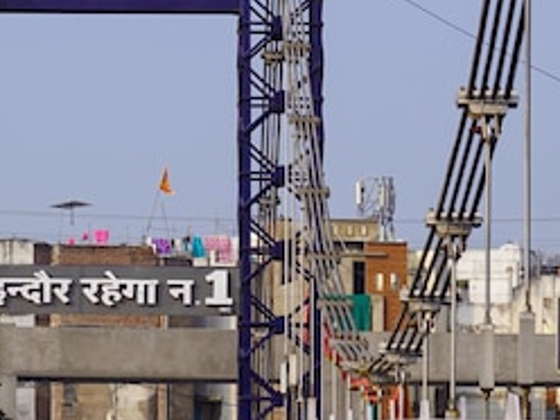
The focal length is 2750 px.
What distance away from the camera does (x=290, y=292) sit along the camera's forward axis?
57.8 m

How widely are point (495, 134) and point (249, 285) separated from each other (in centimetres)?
2979

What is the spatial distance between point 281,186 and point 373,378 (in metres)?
13.2

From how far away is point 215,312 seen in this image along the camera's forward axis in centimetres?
7374

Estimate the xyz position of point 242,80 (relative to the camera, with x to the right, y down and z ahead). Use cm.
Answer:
(-83, -289, 6147)

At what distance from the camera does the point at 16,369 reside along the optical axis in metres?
76.9

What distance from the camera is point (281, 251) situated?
64294 millimetres

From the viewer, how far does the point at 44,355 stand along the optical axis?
256ft

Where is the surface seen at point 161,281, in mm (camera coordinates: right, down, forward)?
(-3235, 1942, 75166)

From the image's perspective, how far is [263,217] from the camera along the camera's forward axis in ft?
229

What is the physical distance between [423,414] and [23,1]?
4536cm

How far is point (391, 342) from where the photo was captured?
155 feet

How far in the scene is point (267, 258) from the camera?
65.7 metres

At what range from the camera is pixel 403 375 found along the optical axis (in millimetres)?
42832

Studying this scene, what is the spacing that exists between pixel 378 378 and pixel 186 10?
41.2 ft

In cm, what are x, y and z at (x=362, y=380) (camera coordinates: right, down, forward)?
(161, 333, 5388)

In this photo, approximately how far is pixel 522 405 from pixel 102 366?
55774 mm
